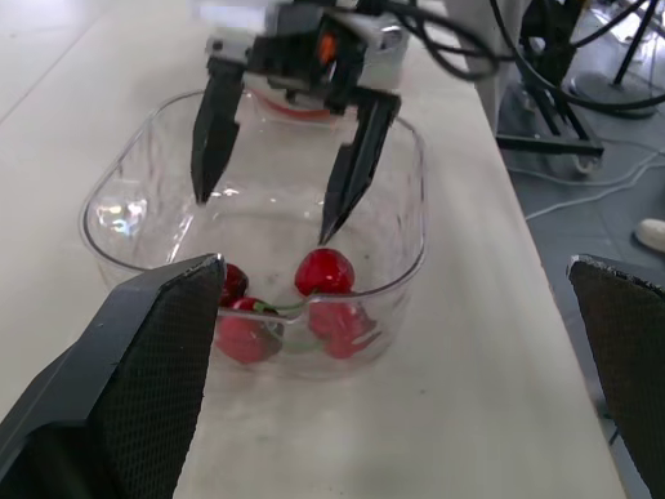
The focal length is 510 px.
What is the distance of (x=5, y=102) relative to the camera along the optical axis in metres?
0.407

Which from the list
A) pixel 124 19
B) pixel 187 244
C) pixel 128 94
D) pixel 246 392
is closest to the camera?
pixel 246 392

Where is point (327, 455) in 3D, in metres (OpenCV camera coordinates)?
(-0.002, 0.090, 0.224)

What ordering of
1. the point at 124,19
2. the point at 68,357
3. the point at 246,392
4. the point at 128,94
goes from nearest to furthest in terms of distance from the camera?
1. the point at 68,357
2. the point at 246,392
3. the point at 128,94
4. the point at 124,19

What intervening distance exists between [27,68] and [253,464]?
0.412m

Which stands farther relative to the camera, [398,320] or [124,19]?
[124,19]

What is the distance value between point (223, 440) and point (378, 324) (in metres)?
0.095

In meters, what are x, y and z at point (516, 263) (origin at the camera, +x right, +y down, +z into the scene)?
(0.117, 0.009, 0.320)

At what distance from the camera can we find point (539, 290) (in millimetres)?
305

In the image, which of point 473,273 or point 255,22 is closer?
point 255,22

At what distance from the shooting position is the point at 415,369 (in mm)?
258

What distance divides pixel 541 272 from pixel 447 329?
8.5 cm

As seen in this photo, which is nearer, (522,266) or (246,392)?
(246,392)

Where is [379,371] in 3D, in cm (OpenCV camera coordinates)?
(2.4, 6.1, 25.5)

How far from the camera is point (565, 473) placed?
0.225 meters

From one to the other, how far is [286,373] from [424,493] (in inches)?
3.26

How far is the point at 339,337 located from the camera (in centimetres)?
25.3

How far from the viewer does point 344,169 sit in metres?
0.256

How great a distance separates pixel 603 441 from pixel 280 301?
0.176 metres

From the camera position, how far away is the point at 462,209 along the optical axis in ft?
1.166

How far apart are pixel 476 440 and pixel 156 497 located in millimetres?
194

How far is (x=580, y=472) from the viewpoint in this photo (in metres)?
0.225

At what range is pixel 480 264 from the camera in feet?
1.037
